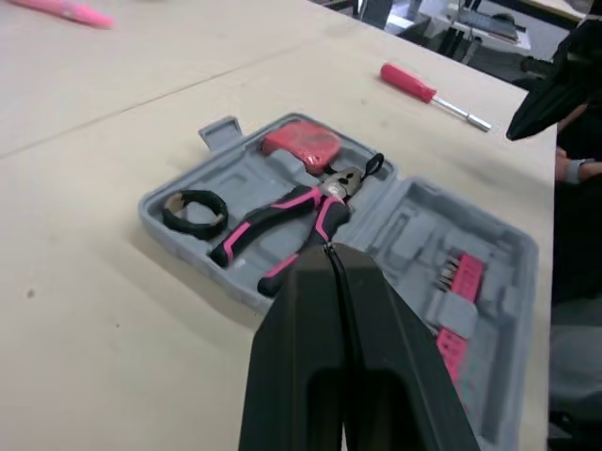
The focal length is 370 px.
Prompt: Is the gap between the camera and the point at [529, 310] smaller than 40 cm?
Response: Yes.

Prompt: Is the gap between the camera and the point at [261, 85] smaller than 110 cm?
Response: Yes.

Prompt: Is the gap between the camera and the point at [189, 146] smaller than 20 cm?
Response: No.

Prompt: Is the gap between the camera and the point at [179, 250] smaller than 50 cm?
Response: Yes.

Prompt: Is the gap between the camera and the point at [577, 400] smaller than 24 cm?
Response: No.

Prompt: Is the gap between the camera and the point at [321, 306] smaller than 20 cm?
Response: Yes.

